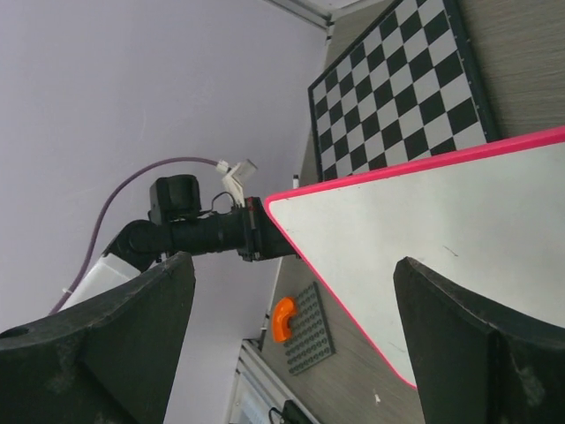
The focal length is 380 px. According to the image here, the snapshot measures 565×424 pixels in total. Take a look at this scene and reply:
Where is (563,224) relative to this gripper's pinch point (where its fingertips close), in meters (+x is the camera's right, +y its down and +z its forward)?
(0.135, -0.014, 0.032)

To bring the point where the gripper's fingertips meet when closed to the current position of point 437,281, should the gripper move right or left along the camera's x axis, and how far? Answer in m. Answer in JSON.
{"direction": "right", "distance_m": 0.041}

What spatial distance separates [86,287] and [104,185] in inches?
9.85

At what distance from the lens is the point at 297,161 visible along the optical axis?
85.4 centimetres

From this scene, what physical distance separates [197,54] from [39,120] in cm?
28.3

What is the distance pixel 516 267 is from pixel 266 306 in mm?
718

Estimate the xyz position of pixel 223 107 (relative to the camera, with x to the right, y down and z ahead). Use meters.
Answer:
(-0.112, -0.203, 0.749)

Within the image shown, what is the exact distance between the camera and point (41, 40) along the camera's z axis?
0.592 metres

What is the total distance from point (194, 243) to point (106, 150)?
25.4 cm

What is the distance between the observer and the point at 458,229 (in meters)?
0.228

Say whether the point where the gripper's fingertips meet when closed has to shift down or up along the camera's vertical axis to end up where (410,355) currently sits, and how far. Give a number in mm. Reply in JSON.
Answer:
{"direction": "down", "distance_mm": 28}

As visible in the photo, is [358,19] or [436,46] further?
[358,19]

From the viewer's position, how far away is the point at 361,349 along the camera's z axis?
0.564 meters

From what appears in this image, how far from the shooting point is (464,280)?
255 millimetres

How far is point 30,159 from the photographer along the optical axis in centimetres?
61.5

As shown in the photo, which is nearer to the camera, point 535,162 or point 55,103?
point 535,162

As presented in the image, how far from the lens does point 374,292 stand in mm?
351

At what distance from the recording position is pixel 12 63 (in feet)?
1.906

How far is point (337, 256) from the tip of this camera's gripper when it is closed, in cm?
20.7

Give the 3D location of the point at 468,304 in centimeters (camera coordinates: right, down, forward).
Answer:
(4.6, 2.3, 9.1)

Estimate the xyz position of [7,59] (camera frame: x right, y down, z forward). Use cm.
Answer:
(-40.2, -22.3, 57.7)

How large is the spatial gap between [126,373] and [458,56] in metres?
0.512

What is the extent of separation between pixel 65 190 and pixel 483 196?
0.645m

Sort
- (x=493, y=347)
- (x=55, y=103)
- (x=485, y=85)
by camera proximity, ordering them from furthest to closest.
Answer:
(x=55, y=103)
(x=485, y=85)
(x=493, y=347)

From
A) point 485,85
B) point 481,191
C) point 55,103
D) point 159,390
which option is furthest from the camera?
point 55,103

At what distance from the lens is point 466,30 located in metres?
0.474

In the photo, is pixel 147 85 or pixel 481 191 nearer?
pixel 481 191
